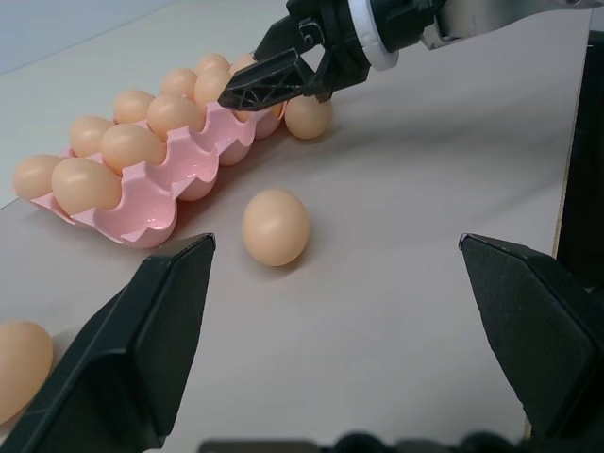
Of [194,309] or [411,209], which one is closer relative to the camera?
[194,309]

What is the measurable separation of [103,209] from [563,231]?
279mm

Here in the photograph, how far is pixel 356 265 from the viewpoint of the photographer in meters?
0.211

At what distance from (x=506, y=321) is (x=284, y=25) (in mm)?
231

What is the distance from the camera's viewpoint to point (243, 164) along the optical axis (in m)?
0.299

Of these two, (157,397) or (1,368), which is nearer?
(157,397)

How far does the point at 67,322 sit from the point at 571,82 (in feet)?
1.430

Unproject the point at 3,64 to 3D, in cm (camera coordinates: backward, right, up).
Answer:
(-58.1, -47.4, 26.1)

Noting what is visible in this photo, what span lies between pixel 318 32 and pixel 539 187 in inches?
6.77

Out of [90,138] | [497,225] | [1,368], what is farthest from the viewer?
[90,138]

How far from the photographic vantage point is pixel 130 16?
0.736 meters

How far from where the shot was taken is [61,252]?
0.813 feet

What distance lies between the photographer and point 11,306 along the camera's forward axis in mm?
218

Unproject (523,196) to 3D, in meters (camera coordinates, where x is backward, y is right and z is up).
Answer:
(-0.235, 0.140, 0.020)

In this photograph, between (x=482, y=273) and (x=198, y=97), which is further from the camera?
(x=198, y=97)

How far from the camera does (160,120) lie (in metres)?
0.278

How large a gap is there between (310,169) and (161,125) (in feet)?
0.381

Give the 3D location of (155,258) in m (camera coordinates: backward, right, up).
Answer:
(-0.078, -0.031, -0.006)

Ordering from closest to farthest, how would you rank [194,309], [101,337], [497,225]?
[101,337], [194,309], [497,225]

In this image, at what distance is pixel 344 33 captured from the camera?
217 mm

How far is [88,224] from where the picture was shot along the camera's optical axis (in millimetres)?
220

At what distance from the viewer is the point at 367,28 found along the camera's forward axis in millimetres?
208
